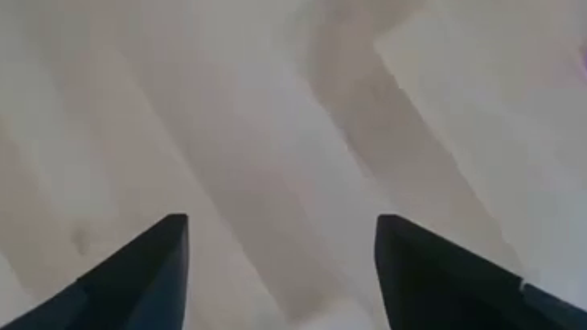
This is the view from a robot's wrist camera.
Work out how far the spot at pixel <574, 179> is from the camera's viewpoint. approx. 334 millimeters
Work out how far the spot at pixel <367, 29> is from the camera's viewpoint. approx. 340 millimeters
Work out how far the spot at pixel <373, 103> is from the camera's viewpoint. approx. 340 millimeters
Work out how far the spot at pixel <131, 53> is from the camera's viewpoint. approx. 347 millimeters
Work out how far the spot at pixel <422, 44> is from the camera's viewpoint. approx. 338 millimeters
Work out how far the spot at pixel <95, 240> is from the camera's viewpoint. approx. 348 millimeters
